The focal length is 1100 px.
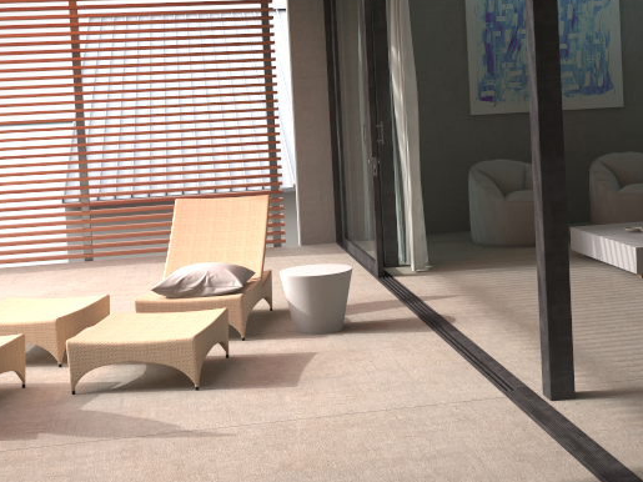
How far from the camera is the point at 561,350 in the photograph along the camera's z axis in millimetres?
5228

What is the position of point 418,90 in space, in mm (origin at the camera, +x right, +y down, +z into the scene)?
(1020, -1577, 11464)

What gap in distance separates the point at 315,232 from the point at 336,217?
27cm

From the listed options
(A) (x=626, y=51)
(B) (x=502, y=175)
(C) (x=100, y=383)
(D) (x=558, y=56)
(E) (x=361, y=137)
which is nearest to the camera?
(D) (x=558, y=56)

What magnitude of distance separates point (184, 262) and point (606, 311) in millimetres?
2924

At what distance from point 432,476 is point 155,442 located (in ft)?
4.52

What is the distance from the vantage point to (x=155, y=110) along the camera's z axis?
53.2 feet

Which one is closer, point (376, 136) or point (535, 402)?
point (535, 402)

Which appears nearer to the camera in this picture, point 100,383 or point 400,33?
point 100,383

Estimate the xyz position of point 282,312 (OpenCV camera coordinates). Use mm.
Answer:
(-270, 504, 7968)

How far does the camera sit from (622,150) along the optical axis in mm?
11810

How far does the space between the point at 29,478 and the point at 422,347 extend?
2595mm

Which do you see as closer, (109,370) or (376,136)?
(109,370)

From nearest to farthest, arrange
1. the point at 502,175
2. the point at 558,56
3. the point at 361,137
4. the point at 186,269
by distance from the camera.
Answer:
1. the point at 558,56
2. the point at 186,269
3. the point at 361,137
4. the point at 502,175

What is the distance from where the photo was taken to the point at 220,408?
5607 mm

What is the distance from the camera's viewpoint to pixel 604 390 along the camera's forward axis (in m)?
5.37

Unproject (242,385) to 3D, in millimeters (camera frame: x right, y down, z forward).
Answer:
(-413, 762, 6032)

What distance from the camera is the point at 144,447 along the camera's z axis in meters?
5.07

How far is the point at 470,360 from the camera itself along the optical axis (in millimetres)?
6140

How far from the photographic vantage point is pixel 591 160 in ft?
38.7

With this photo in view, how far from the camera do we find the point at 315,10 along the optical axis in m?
11.2

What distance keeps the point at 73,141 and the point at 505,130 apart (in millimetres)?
6525

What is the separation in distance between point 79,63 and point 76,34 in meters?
0.29
